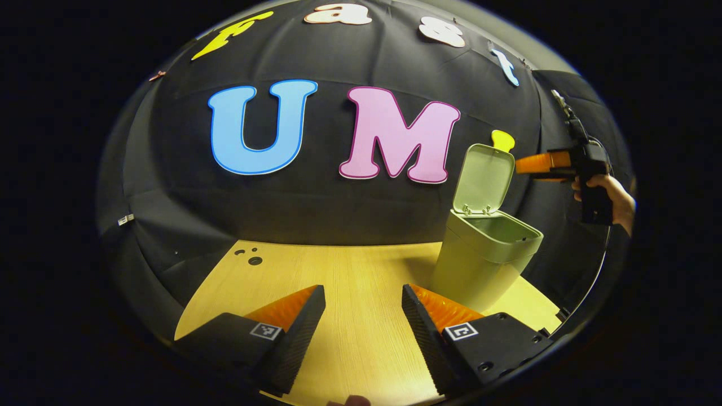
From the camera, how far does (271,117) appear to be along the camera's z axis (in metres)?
0.37

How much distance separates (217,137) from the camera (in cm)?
34.9

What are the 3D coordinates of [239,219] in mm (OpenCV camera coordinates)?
(-414, 42, 508)

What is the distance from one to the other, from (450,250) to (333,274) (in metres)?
0.35

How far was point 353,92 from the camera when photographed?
382 millimetres

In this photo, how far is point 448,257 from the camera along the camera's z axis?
39.0 cm

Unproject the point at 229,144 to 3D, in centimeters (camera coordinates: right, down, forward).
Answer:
(-36.7, -20.2, 37.3)

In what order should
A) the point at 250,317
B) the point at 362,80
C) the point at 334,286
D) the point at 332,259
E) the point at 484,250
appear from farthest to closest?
1. the point at 332,259
2. the point at 334,286
3. the point at 362,80
4. the point at 484,250
5. the point at 250,317

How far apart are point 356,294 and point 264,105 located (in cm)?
63.4

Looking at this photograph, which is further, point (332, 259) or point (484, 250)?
point (332, 259)

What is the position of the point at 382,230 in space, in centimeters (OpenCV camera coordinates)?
(7.2, 8.9, 62.8)

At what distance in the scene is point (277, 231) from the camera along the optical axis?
1.839 feet

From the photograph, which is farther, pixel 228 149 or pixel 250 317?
pixel 228 149

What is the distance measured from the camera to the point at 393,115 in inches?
17.09

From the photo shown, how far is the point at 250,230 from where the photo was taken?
0.54 meters

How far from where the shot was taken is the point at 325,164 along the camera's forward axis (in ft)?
1.54

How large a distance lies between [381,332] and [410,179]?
0.49 metres

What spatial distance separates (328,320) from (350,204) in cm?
37.8

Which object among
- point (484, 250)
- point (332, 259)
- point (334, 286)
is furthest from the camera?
point (332, 259)

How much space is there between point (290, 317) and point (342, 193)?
45.7 cm

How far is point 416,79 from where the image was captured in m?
0.39

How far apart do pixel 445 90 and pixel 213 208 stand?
87.8cm

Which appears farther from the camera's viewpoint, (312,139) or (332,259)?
(332,259)
